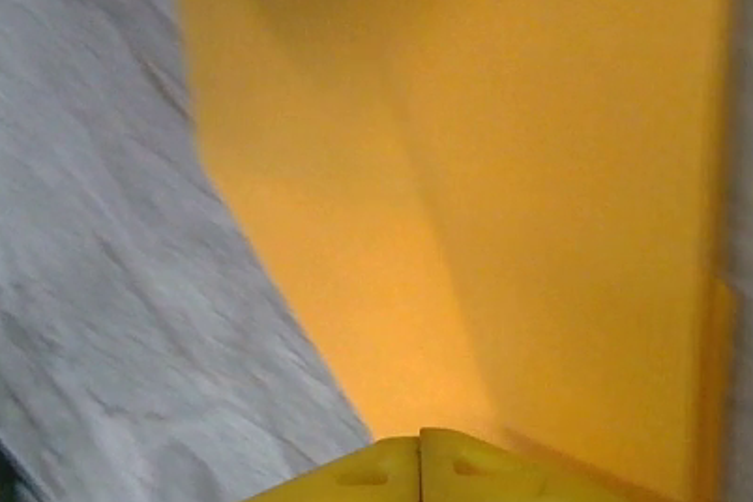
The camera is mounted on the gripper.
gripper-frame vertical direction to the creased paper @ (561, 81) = up
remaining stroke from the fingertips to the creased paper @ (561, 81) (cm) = 1.3
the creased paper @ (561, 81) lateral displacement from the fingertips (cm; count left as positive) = -1.6
